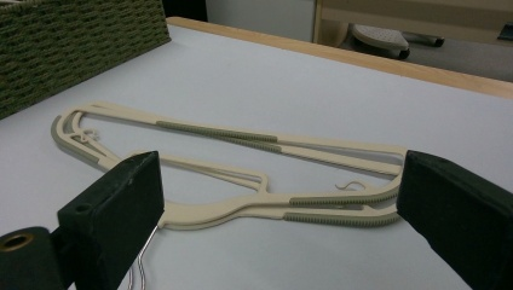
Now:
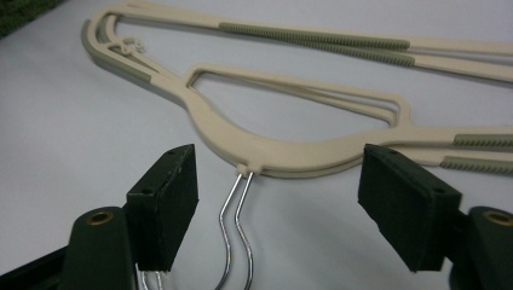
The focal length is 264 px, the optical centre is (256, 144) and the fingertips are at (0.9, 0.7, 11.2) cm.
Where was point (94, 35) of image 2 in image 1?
[62, 127]
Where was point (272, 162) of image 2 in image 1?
[171, 218]
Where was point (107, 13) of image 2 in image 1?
[75, 111]
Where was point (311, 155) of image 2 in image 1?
[199, 213]
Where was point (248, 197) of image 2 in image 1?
[152, 244]
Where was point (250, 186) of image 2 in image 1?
[153, 236]
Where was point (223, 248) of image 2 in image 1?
[126, 279]
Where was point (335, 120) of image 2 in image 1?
[222, 189]
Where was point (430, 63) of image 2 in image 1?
[290, 151]
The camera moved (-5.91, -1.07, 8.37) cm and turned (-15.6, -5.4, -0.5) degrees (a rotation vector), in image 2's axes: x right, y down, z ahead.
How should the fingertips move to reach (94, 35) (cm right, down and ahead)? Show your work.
Same point in image 1: (62, 127)
Lens distortion: small
Corrected for the turn = (62, 127) rotated by (15.6, 5.4, 0.5) degrees = (89, 54)
Parallax in y = 54 - 35 = 19 px
Pixels from centre = 54 - 144 = -90 px
Depth = (focal length * move down - pixels from centre * move ahead) / parallax = (264 * (-1.07) - (-90) * 8.37) / 19 = (-282.48 - (-753.3)) / 19 = 470.82 / 19 = 24.8 cm
Right of the camera ≈ -15.3 cm
Down from the camera ≈ -10.4 cm
Offset = (right, down, depth) - fingertips = (-15.3, -10.4, 24.8) - (0.9, 0.7, 11.2) = (-16.2, -11.1, 13.6) cm
Would the fingertips close on that exact spot? no
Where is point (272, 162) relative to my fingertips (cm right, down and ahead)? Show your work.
Same point in image 1: (171, 218)
Lens distortion: small
Corrected for the turn = (171, 218) rotated by (15.6, 5.4, 0.5) degrees = (200, 143)
Parallax in x = 200 - 272 = -72 px
Pixels from centre = 200 - 256 = -56 px
Depth = (focal length * move right - pixels from centre * move ahead) / parallax = (264 * (-5.91) - (-56) * 8.37) / (-72) = (-1560.24 - (-468.72)) / (-72) = -1091.52 / (-72) = 15.2 cm
Right of the camera = (x - centre x) * depth / focal length = (272 - 256) * 15.2 / 264 = 0.9 cm
Down from the camera = (y - centre y) * depth / focal length = (162 - 144) * 15.2 / 264 = 1.0 cm
Offset = (right, down, depth) - fingertips = (0.9, 1.0, 15.2) - (0.9, 0.7, 11.2) = (0.0, 0.3, 4.0) cm
Would the fingertips close on that exact spot? no
